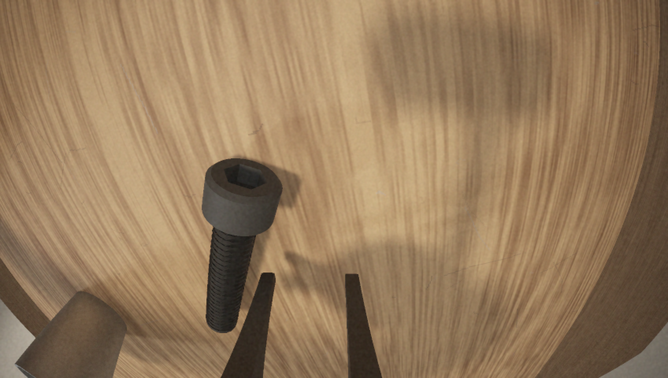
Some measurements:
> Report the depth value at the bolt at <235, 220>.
4.1in
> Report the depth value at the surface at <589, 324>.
64.9in
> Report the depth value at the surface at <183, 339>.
8.2in
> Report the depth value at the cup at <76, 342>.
5.7in
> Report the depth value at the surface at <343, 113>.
4.5in
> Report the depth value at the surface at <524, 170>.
5.0in
